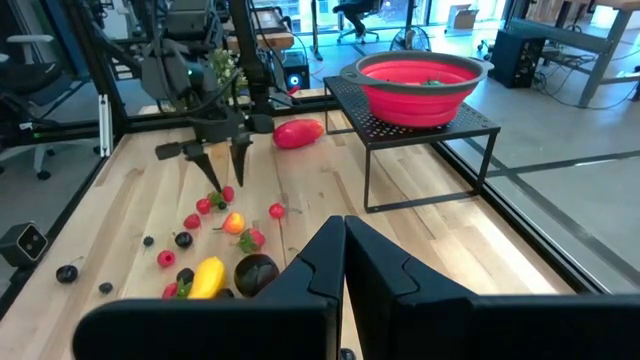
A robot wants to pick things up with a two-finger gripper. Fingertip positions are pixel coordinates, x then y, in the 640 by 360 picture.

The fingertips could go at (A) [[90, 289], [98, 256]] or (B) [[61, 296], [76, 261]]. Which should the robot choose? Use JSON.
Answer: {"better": "B", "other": "misses"}

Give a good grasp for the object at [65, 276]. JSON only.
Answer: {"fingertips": [[51, 288], [87, 267]]}

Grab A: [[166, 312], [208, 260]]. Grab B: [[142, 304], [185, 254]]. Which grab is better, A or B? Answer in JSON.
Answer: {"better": "A", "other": "misses"}

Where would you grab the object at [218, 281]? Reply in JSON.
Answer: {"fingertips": [[169, 307], [228, 268]]}

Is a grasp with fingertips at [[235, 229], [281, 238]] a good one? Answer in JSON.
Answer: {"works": false, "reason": "slips"}

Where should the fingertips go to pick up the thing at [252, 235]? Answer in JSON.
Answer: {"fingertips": [[233, 248], [271, 238]]}

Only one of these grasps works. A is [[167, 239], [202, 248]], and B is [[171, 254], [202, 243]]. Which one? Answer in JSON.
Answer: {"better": "A", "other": "slips"}

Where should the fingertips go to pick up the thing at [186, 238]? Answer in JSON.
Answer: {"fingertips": [[169, 249], [199, 237]]}

